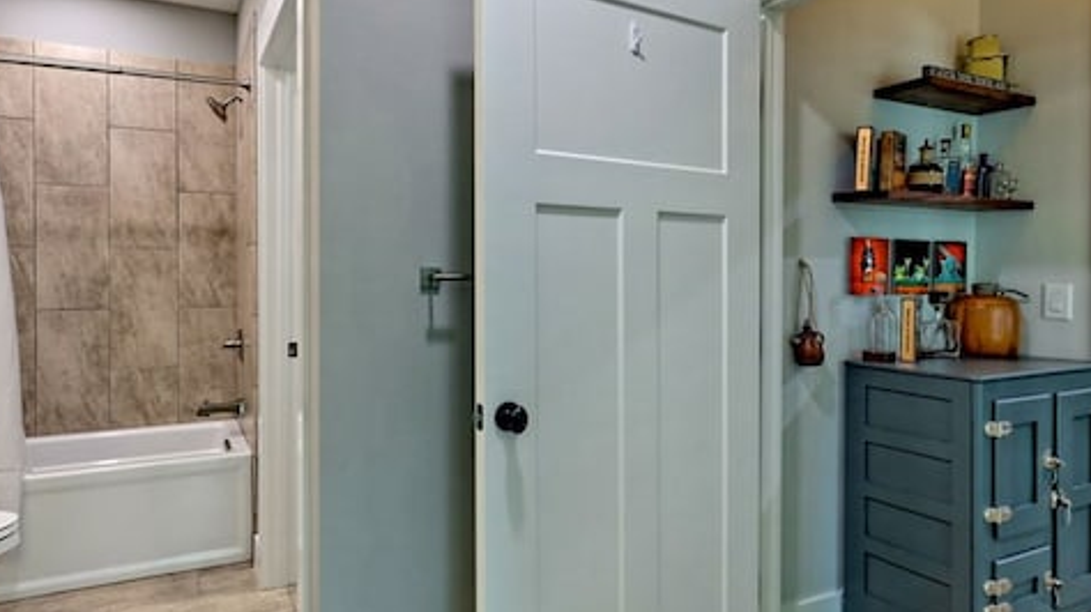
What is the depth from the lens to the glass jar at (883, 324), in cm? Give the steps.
Edges: (886, 295), (877, 361)
Actual size parallel to the image plane: about 23.4 cm
Apparent size = sqrt((886 - 877)^2 + (361 - 295)^2) = 67 px
Focal length: about 710 px
Distance from the camera = focal length * actual size / apparent size = 710 * 23.4 / 67 = 248.0 cm
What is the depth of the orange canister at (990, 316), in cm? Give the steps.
Edges: (949, 317), (1022, 317)
Actual size parallel to the image plane: about 26.1 cm
Apparent size = 1022 - 949 = 73 px
Distance from the camera = focal length * actual size / apparent size = 710 * 26.1 / 73 = 253.8 cm
